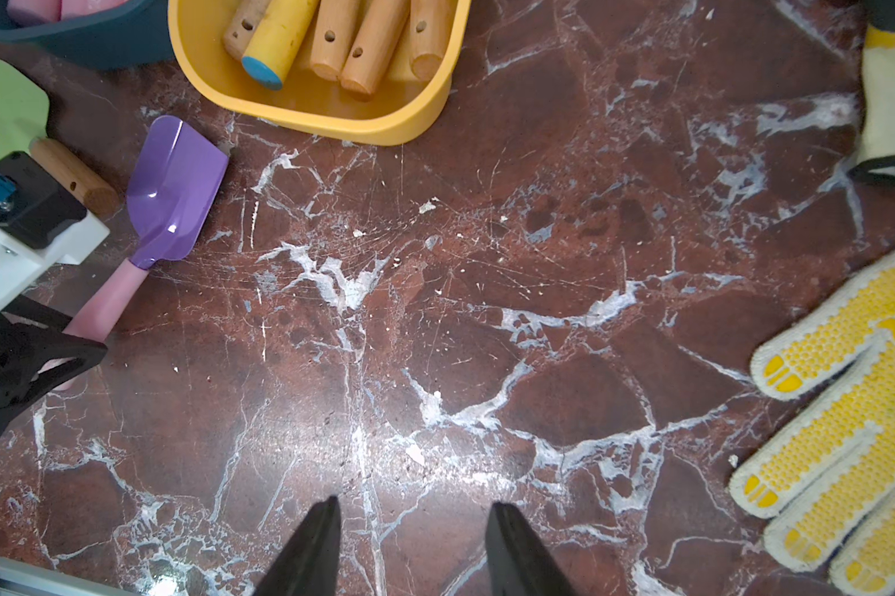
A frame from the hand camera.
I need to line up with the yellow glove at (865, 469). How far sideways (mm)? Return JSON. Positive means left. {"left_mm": -260}
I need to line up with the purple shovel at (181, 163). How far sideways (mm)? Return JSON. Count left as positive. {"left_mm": 165}
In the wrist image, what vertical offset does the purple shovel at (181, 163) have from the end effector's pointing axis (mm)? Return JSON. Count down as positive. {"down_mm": -45}
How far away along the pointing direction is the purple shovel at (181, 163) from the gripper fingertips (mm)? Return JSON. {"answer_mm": 220}
